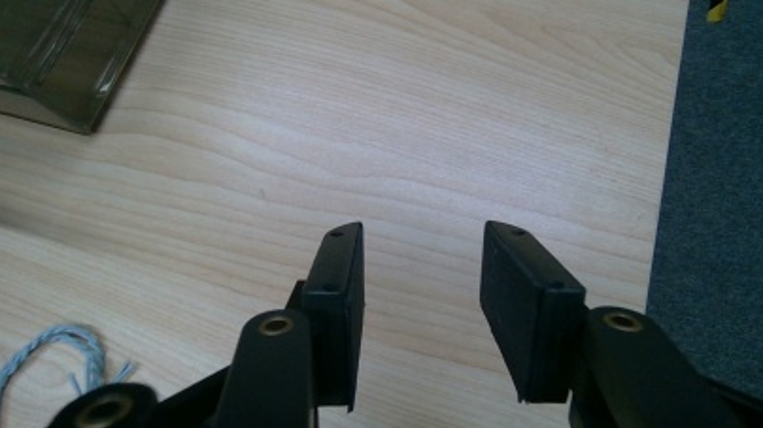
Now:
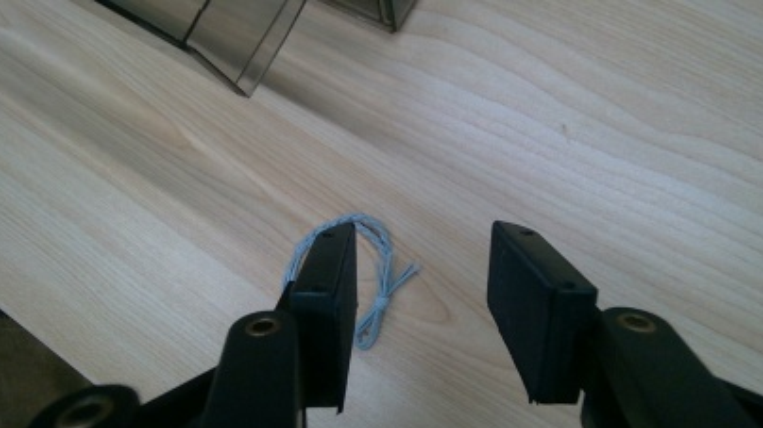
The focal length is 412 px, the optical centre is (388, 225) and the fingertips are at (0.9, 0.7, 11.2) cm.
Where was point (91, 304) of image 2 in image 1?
out of view
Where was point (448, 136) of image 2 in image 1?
[154, 224]
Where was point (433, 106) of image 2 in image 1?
[137, 198]
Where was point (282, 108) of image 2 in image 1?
out of view
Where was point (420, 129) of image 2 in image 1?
[125, 223]
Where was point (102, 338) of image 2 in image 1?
out of view
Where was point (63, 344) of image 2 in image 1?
out of view
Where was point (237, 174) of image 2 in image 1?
out of view
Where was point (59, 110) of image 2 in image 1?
out of view
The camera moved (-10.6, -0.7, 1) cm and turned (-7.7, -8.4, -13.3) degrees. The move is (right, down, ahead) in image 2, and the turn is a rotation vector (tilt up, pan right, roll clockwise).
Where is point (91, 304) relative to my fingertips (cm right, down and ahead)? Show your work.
Match in image 1: out of view, so can't triangulate
Estimated depth ≈ 20.3 cm
Right of the camera ≈ -14.8 cm
Down from the camera ≈ 3.9 cm
Offset = (right, down, depth) - fingertips = (-14.8, 3.9, 20.3) - (0.9, 0.7, 11.2) = (-15.7, 3.2, 9.1) cm
Is that point where the fingertips would close? no
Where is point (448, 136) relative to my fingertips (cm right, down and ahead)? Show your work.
Match in image 1: (154, 224)
Lens distortion: small
Without the rotation = (154, 224) rotated by (7.7, 8.4, 13.3) degrees = (237, 126)
Parallax in x = 237 - 448 = -211 px
Pixels from centre = 237 - 388 = -151 px
Depth = (focal length * move right - pixels from centre * move ahead) / parallax = (412 * (-10.6) - (-151) * 1) / (-211) = (-4367.2 - (-151)) / (-211) = -4216.2 / (-211) = 20.0 cm
Right of the camera = (x - centre x) * depth / focal length = (448 - 388) * 20.0 / 412 = 2.9 cm
Down from the camera = (y - centre y) * depth / focal length = (136 - 225) * 20.0 / 412 = -4.3 cm
Offset = (right, down, depth) - fingertips = (2.9, -4.3, 20.0) - (0.9, 0.7, 11.2) = (2.0, -5.0, 8.8) cm
Is that point where the fingertips would close? no
